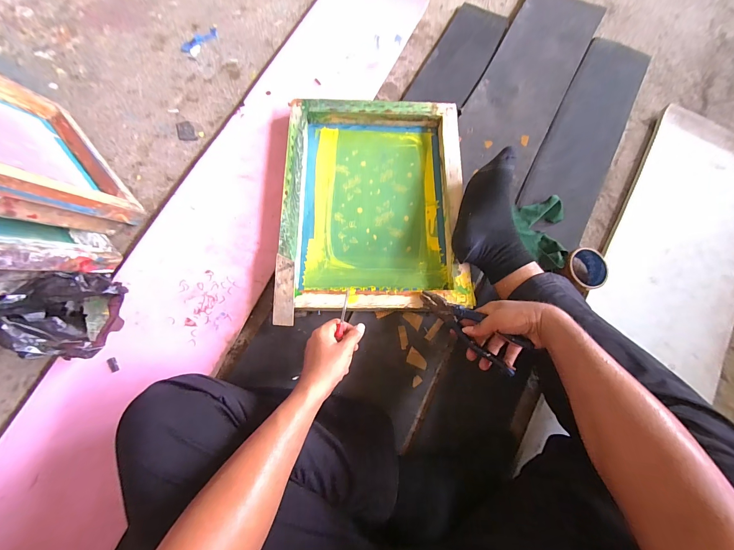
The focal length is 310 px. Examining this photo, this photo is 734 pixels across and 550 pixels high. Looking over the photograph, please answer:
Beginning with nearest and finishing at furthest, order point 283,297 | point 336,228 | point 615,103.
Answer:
point 283,297 < point 336,228 < point 615,103

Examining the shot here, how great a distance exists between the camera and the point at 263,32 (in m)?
0.801

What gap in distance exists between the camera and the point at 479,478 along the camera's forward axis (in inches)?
20.16

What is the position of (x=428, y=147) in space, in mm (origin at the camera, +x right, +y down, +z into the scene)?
(139, -290, 713)

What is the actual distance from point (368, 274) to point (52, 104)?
761 mm

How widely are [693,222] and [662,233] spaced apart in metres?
0.071

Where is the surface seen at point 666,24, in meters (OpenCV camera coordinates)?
(0.790, -0.660, 0.831)

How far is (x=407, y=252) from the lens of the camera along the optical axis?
650 millimetres

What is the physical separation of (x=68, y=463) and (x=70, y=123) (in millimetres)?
671

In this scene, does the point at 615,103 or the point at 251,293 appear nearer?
the point at 251,293

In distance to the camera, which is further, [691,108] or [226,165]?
[691,108]

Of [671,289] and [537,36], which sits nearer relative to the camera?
[671,289]

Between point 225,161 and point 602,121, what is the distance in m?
0.857

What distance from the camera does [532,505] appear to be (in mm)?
475

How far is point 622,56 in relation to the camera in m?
0.791

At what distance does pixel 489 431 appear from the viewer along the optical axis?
541 millimetres

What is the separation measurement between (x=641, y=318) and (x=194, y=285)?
34.67 inches

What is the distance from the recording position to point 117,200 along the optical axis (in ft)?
1.945

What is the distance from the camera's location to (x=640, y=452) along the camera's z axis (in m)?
0.306

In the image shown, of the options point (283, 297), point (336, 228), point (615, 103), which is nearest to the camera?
point (283, 297)

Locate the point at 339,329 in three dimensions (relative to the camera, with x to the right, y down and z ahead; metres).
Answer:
(-0.046, 0.090, 0.519)

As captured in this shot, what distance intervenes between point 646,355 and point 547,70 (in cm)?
68.3

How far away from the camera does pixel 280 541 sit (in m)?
0.395
